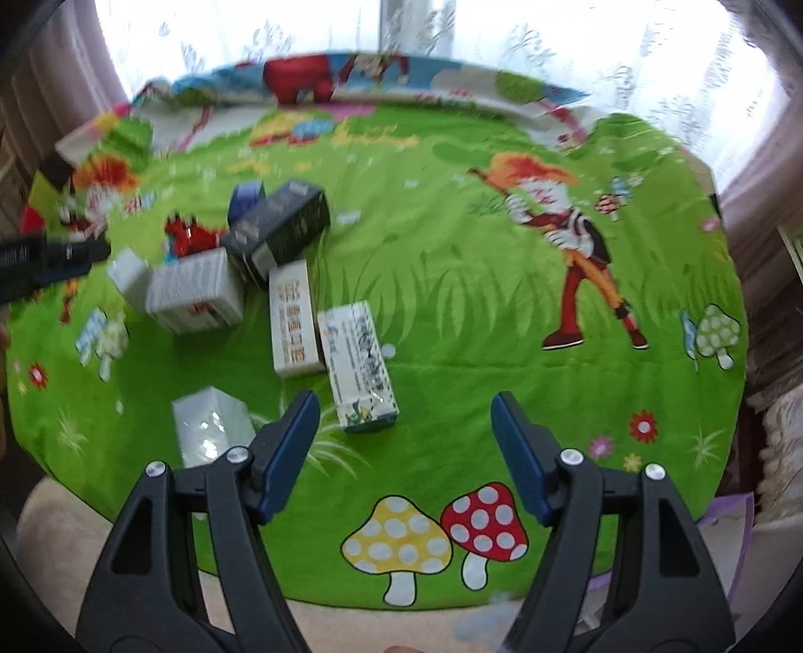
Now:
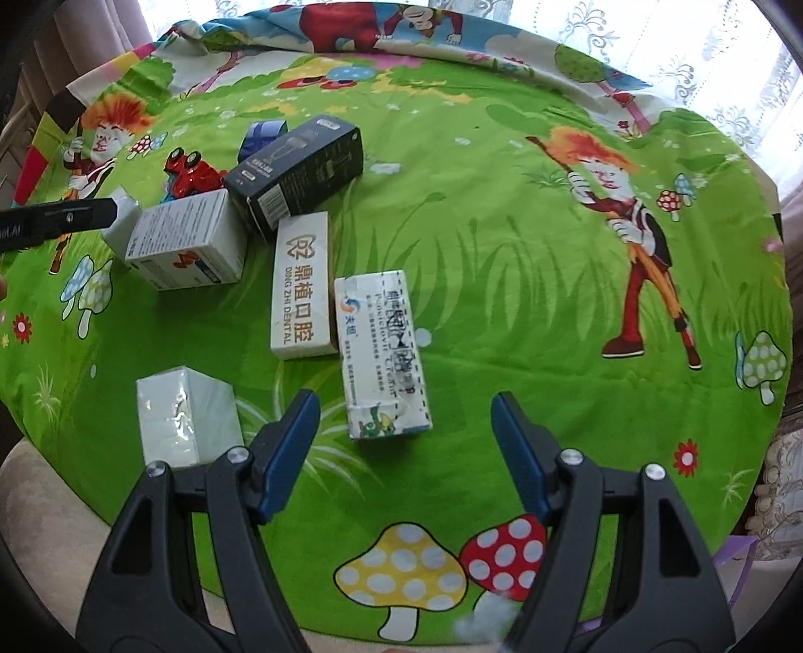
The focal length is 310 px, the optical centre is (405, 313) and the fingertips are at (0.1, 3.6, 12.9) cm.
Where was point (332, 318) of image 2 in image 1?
[319, 342]
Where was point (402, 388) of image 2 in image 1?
[374, 386]
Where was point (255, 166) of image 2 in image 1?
[245, 228]
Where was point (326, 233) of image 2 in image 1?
[307, 277]
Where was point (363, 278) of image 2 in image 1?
[338, 309]
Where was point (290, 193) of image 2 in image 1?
[275, 249]
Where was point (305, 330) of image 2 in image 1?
[299, 353]
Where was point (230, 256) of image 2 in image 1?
[234, 303]
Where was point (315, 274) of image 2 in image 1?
[302, 310]
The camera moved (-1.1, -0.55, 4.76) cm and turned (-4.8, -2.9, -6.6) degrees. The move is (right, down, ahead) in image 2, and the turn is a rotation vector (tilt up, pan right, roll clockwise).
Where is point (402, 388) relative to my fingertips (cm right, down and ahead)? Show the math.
Same point in image 1: (374, 386)
Lens distortion: small
Corrected for the turn = (374, 386) rotated by (4.8, 2.9, 6.6) degrees = (384, 356)
Shift in y = 356 - 388 = -32 px
Pixels from centre = 356 - 313 = 43 px
Depth = (focal length × move down - pixels from centre × move ahead) / shift = (310 × (-0.55) - 43 × 4.76) / (-32) = (-170.5 - 204.68) / (-32) = -375.18 / (-32) = 11.7 cm
Right of the camera = (x - centre x) × depth / focal length = (402 - 405) × 11.7 / 310 = -0.1 cm
Down from the camera = (y - centre y) × depth / focal length = (388 - 313) × 11.7 / 310 = 2.8 cm
From the fingertips = (right, down, depth) - fingertips = (-0.1, 2.8, 11.7) - (0.1, 3.6, 12.9) = (-0.2, -0.8, -1.2) cm
Would the fingertips close on that exact spot? maybe
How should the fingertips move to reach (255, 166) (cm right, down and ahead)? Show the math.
Same point in image 1: (245, 228)
Lens distortion: too large to triangulate
Estimated depth ≈ 14.8 cm
Right of the camera ≈ -8.7 cm
Down from the camera ≈ -8.5 cm
From the fingertips = (right, down, depth) - fingertips = (-8.7, -8.5, 14.8) - (0.1, 3.6, 12.9) = (-8.8, -12.1, 1.9) cm
Would the fingertips close on that exact spot? no
